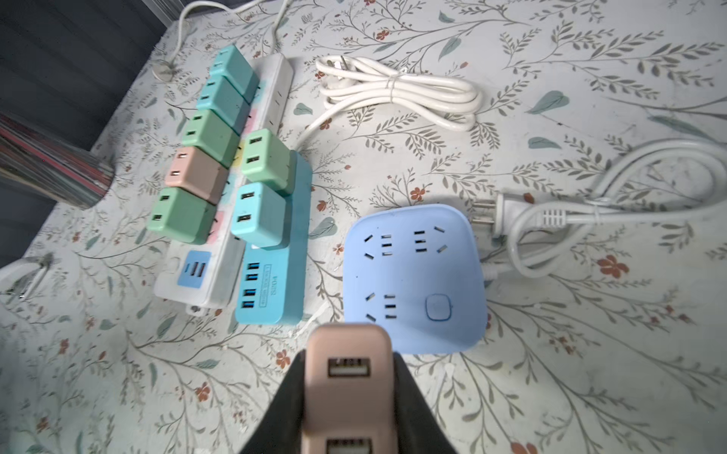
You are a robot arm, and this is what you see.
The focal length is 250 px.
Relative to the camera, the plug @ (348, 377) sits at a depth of 7.3 centimeters.
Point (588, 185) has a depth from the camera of 18.8 centimeters.
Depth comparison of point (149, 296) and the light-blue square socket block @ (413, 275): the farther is point (149, 296).
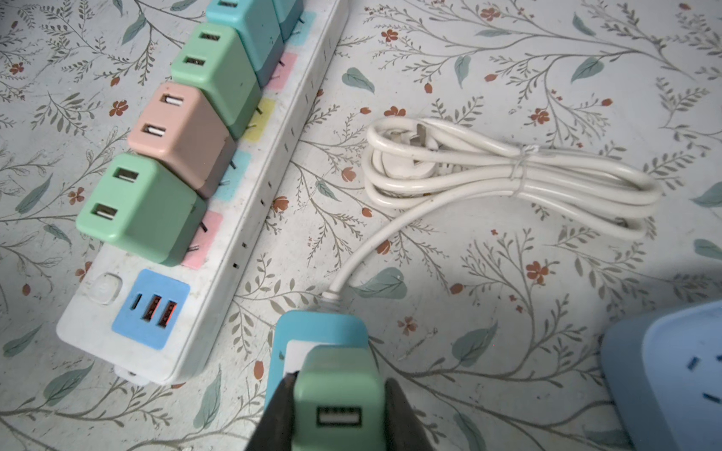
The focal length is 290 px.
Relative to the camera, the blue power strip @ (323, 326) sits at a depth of 14.6 centimeters.
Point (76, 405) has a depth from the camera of 15.9 centimeters.
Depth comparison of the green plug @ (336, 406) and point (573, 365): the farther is point (573, 365).
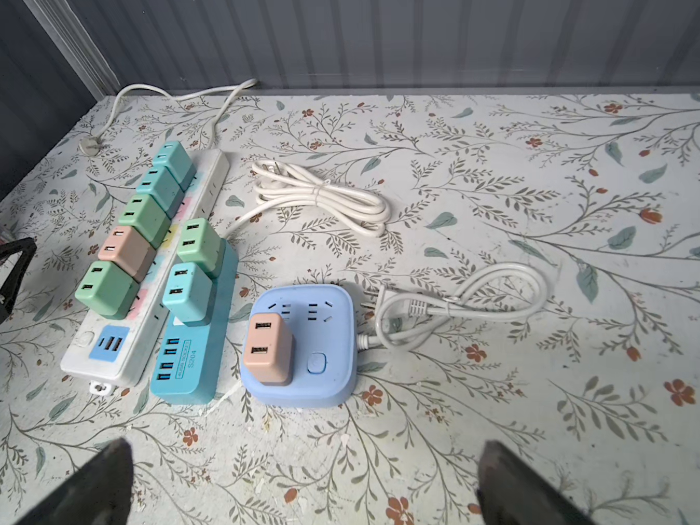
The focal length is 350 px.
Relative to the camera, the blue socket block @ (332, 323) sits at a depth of 30.0 centimeters.
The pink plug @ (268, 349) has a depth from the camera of 24.7 centimeters.
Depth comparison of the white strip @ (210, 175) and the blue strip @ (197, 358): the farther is the white strip.
